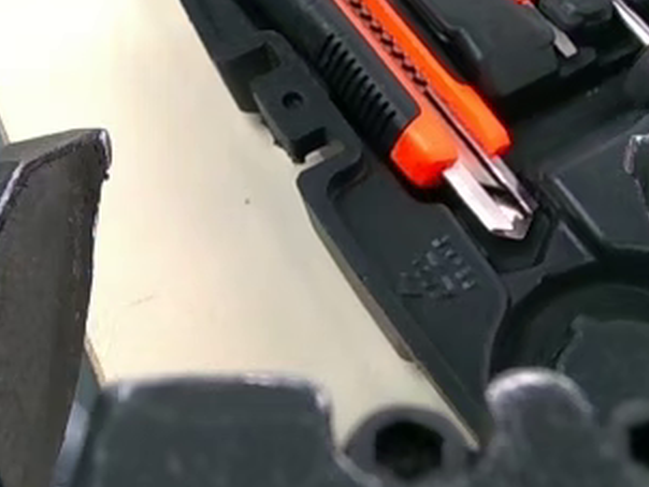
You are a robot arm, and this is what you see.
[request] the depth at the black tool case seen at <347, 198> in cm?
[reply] 18.7 centimetres
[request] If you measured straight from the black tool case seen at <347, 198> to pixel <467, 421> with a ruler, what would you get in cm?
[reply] 5.4 centimetres
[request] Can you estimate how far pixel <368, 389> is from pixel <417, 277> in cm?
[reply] 3.0 centimetres
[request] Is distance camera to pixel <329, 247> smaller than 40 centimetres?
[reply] Yes
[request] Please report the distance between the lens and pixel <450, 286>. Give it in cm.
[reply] 17.8 centimetres
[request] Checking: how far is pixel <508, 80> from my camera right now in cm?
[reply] 20.4 centimetres
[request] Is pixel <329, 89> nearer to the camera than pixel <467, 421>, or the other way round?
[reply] Pixel <467, 421>
